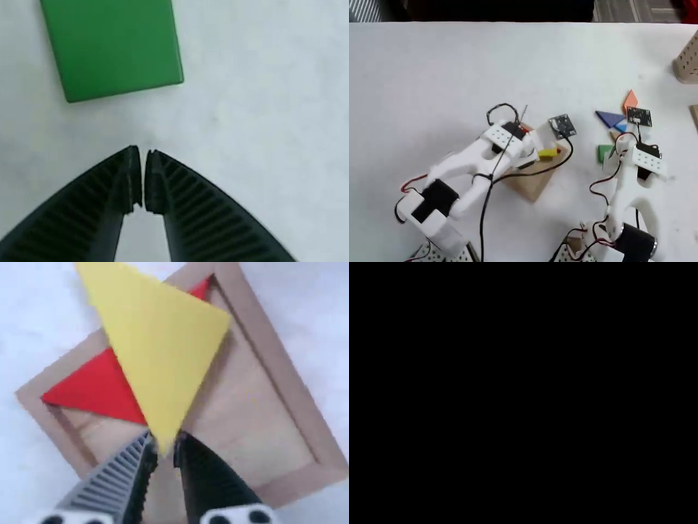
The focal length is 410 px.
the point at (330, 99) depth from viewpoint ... 13 cm
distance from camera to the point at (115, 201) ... 11 cm
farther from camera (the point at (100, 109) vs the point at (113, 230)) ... the point at (100, 109)
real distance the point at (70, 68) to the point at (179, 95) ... 3 cm
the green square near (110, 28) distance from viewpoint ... 11 cm
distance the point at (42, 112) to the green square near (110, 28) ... 4 cm
